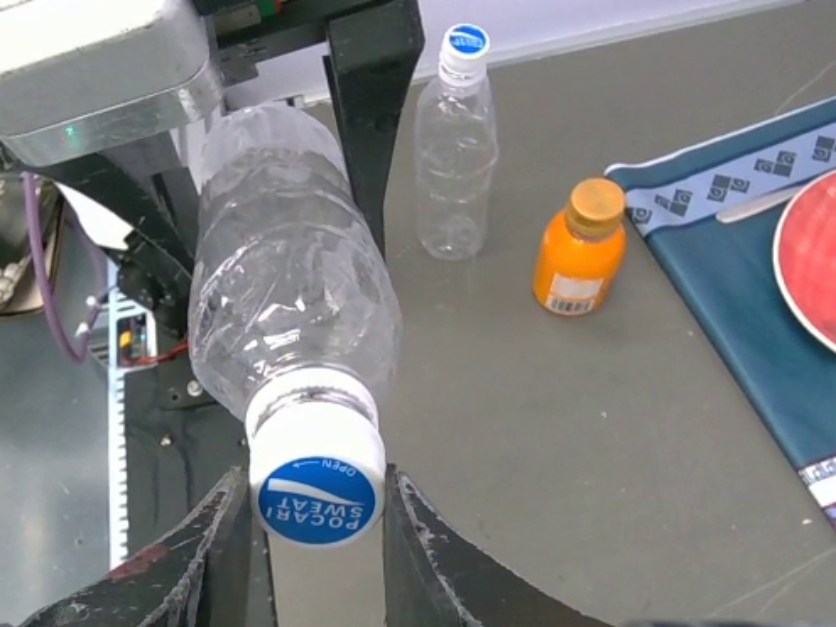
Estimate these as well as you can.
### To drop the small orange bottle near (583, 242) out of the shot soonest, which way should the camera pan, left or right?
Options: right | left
left

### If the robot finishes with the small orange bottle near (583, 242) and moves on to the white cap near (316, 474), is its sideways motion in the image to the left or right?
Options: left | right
left

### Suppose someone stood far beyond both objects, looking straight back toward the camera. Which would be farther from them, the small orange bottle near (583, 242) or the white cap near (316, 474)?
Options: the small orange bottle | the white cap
the white cap

